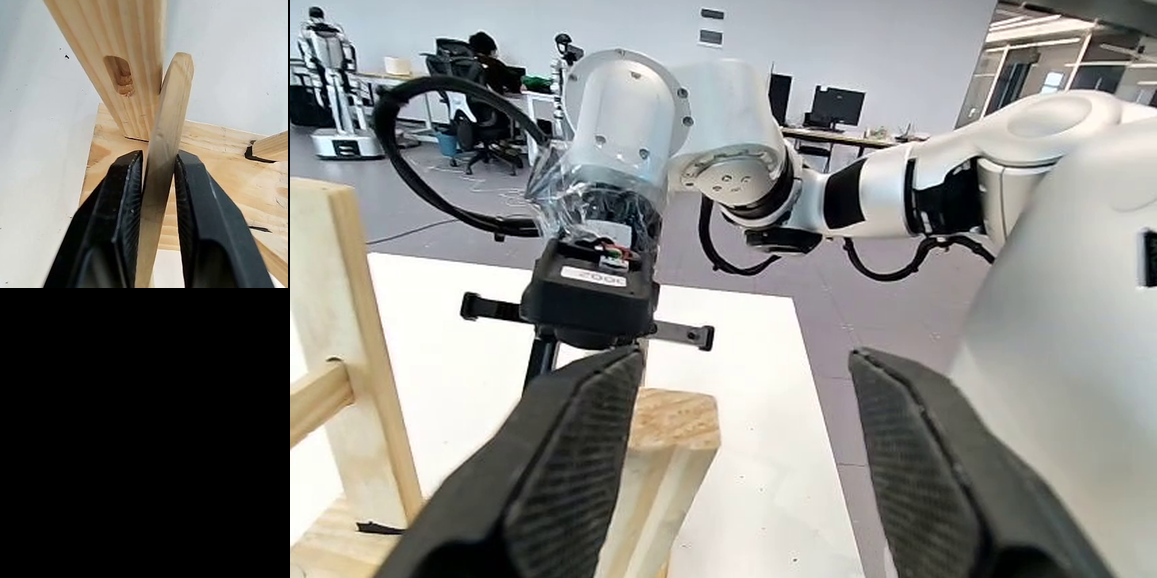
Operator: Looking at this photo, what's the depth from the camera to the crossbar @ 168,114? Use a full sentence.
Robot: The distance between the lens and the crossbar @ 168,114 is 0.093 meters.
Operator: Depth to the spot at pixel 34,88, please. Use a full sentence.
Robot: Relative to the camera, the spot at pixel 34,88 sits at a depth of 0.226 meters.
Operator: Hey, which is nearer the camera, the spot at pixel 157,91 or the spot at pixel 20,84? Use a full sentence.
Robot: Comparing how far the spot at pixel 157,91 and the spot at pixel 20,84 are from the camera, the nearer is the spot at pixel 157,91.
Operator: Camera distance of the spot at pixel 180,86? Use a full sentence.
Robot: The spot at pixel 180,86 has a depth from the camera of 0.096 meters.
